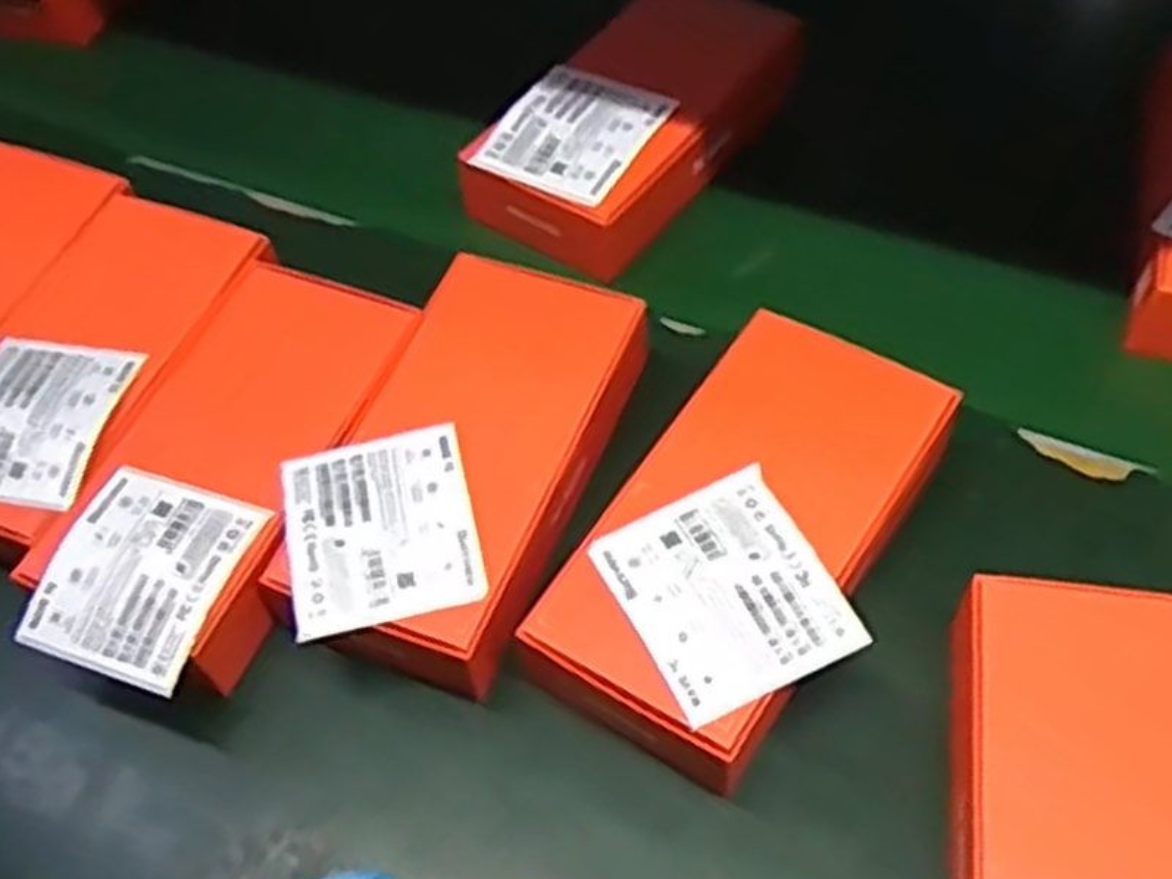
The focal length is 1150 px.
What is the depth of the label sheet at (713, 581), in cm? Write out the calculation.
Edges: (677, 499), (789, 686)
Physical size ≈ 7.8 cm
Size in the image = sqrt((789 - 677)^2 + (686 - 499)^2) = 218 px
Depth = focal length * physical size / size in the image = 1150 * 7.8 / 218 = 41.1 cm
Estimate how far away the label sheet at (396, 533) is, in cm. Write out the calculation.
Edges: (284, 555), (473, 511)
Physical size ≈ 7.4 cm
Size in the image = sqrt((473 - 284)^2 + (555 - 511)^2) = 194 px
Depth = focal length * physical size / size in the image = 1150 * 7.4 / 194 = 43.9 cm
